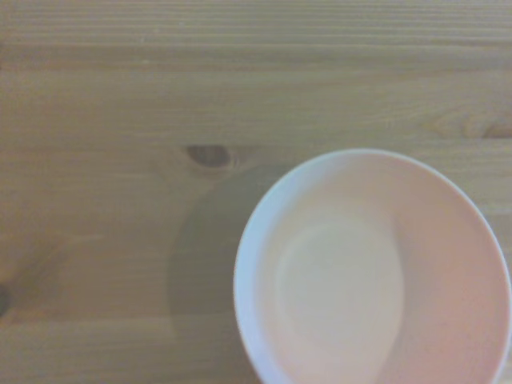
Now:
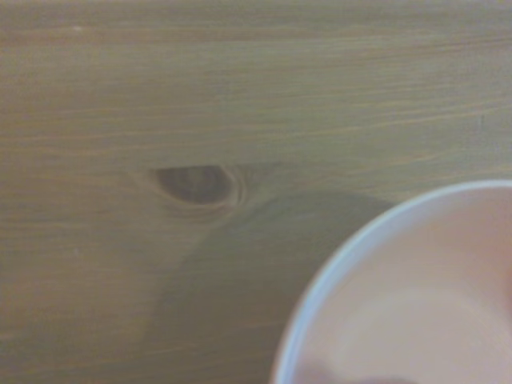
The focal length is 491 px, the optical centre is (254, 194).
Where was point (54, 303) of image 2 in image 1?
[126, 217]
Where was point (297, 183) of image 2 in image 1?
[270, 157]
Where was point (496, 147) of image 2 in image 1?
[396, 141]
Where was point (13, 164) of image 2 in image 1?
[105, 139]
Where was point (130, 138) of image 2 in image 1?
[172, 127]
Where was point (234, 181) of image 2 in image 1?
[232, 154]
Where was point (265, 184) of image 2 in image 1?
[250, 157]
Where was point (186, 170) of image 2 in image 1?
[204, 147]
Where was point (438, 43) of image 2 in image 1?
[364, 76]
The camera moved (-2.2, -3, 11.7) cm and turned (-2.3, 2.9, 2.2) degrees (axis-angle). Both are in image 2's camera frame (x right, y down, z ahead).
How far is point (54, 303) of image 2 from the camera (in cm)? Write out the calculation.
In image 1: (126, 217)
Lens distortion: small
Corrected for the turn = (126, 217) rotated by (2.3, -2.9, -2.2) degrees = (100, 203)
Shift in y = 203 - 303 = -100 px
Pixels from centre = 203 - 194 = 9 px
Depth = (focal length · move down - pixels from centre · move ahead) / shift = (491 · (-3) - 9 · 11.7) / (-100) = (-1473 - 105.3) / (-100) = -1578.3 / (-100) = 15.8 cm
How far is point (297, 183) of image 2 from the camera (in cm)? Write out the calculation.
In image 1: (270, 157)
Lens distortion: small
Corrected for the turn = (270, 157) rotated by (2.3, -2.9, -2.2) degrees = (243, 137)
Shift in x = 243 - 297 = -54 px
Pixels from centre = 243 - 254 = -11 px
Depth = (focal length · move right - pixels from centre · move ahead) / shift = (491 · (-2.2) - (-11) · 11.7) / (-54) = (-1080.2 - (-128.7)) / (-54) = -951.5 / (-54) = 17.6 cm
